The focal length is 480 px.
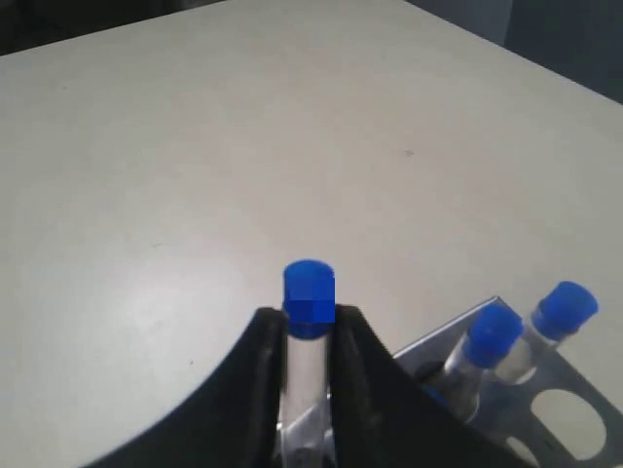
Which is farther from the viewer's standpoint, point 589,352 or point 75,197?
point 75,197

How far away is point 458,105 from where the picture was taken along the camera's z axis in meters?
0.43

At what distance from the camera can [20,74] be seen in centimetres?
52.7

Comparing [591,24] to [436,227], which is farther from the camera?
[591,24]

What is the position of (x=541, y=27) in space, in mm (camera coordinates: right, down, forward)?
(401, -321, 838)

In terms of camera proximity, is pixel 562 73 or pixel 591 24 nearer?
pixel 591 24

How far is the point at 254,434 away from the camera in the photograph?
0.218 feet

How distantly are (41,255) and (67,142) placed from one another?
0.14 meters

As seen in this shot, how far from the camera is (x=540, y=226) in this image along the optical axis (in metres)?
0.32

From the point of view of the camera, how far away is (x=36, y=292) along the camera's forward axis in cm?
30.4

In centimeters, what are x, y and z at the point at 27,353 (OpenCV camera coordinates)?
(-15.9, 7.9, 27.2)

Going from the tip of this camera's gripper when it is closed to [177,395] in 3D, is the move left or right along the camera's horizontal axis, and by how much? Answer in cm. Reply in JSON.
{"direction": "left", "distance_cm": 6.8}

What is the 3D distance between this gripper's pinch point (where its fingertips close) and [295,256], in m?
0.19

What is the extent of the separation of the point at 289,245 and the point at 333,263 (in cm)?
3.4

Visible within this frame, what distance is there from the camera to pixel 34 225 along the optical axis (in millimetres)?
349

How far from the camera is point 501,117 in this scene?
414 millimetres

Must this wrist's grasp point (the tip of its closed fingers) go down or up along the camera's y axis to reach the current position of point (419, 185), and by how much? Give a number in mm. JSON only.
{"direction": "up", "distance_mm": 52}

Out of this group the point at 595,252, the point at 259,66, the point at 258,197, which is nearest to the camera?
the point at 595,252

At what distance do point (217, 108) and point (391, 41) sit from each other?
21.4cm

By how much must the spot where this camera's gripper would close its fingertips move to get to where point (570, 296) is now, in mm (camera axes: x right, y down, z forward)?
(74, -8, 17)

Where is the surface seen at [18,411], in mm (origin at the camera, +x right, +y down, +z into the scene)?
(-149, 101, 247)

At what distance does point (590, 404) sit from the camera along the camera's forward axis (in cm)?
14.9

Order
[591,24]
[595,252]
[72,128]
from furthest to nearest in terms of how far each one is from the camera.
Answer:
[591,24] → [72,128] → [595,252]

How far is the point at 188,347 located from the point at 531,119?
0.33 m

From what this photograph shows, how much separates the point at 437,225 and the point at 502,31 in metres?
0.75

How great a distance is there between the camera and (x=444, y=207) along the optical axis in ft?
1.11

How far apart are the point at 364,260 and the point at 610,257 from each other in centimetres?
15.1
